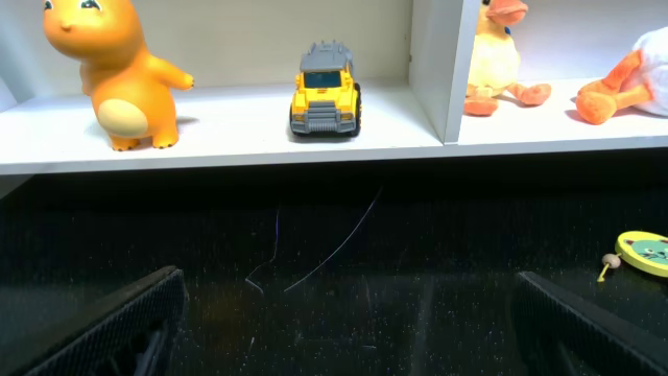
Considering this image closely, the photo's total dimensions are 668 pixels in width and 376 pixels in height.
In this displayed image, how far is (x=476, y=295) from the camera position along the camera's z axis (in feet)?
0.910

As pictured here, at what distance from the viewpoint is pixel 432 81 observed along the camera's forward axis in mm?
325

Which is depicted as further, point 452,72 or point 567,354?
point 452,72

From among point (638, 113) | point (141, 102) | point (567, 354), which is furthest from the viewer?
point (638, 113)

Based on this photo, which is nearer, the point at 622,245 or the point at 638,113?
the point at 622,245

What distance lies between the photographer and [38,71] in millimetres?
458

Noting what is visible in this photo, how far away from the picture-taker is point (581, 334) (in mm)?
69

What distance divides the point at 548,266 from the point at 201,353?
0.297 metres

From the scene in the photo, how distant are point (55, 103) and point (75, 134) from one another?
5.54 inches

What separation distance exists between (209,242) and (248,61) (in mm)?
244

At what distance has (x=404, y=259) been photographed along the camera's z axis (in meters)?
0.314

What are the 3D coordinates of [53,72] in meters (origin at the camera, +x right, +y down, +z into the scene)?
(-0.373, -0.159, 0.458)

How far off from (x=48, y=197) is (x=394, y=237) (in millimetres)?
440

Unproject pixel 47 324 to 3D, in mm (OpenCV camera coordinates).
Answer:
(-228, 110, 274)

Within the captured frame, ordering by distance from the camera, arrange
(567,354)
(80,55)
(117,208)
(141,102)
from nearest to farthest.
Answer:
(567,354) < (80,55) < (141,102) < (117,208)

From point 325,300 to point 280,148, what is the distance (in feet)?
0.448

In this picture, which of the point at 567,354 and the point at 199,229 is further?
the point at 199,229

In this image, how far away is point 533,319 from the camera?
0.085m

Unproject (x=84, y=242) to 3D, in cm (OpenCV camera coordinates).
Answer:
(-25.8, 5.7, 35.7)

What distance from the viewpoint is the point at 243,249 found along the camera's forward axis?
0.336m

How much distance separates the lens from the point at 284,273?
30.7cm

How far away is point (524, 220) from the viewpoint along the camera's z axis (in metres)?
0.351

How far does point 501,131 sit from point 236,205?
0.292 metres
